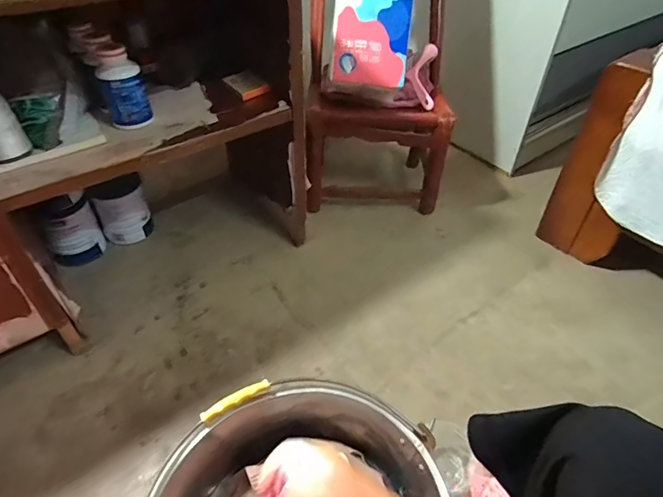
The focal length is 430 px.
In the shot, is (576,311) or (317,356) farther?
(576,311)

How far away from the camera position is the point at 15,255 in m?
0.706

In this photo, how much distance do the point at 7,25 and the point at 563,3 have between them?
1.116 m

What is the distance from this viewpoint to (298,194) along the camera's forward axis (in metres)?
1.036

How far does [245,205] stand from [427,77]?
61.8 centimetres

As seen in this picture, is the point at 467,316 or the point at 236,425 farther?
the point at 467,316

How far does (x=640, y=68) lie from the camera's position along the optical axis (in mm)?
832

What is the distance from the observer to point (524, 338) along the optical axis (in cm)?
90.9

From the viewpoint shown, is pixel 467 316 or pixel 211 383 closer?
pixel 211 383

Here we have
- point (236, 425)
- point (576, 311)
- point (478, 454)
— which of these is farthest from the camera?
point (576, 311)

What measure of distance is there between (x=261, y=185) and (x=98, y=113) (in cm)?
50.5

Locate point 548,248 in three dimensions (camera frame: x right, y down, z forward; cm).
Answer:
(57.5, -0.1, 114.3)

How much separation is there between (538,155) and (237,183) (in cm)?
90.6

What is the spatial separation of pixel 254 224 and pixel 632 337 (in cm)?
98.7

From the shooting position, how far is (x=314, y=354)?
0.945 metres

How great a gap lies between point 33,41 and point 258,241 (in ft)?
2.161

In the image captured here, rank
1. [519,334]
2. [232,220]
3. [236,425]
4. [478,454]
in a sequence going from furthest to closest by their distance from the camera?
[232,220], [519,334], [236,425], [478,454]

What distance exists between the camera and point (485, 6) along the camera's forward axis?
1.211 metres

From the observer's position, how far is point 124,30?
943 millimetres

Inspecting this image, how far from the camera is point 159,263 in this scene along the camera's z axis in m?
1.198

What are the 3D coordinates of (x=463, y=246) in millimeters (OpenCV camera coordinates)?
(366, -6, 1193)

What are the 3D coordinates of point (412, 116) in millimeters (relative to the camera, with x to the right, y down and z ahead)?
(211, -345, 1126)

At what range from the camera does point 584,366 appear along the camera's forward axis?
36.42 inches
